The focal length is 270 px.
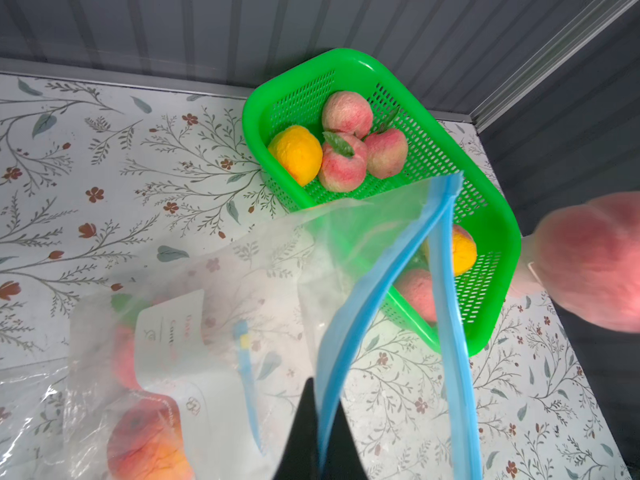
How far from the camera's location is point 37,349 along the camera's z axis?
0.784 feet

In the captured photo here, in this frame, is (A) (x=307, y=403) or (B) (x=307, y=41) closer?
(A) (x=307, y=403)

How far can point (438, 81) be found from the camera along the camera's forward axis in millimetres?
528

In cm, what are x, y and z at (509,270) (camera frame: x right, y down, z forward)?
(25.3, 3.8, 35.5)

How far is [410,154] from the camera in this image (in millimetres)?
432

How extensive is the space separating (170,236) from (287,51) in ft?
0.956

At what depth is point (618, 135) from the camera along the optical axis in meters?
0.463

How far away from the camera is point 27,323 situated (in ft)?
0.793

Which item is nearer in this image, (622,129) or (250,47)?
(250,47)

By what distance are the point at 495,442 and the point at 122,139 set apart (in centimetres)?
61.4

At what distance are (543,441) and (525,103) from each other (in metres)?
0.606

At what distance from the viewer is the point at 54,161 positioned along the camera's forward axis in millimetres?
290

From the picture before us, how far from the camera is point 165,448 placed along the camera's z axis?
233 millimetres

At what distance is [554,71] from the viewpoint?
0.534m

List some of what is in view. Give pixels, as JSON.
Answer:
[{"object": "zip-top bag", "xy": [355, 224]}]

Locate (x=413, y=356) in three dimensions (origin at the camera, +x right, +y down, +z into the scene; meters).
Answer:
(0.129, 0.150, 0.371)

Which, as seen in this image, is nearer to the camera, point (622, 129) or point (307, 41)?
point (307, 41)

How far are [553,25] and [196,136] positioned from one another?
2.103ft
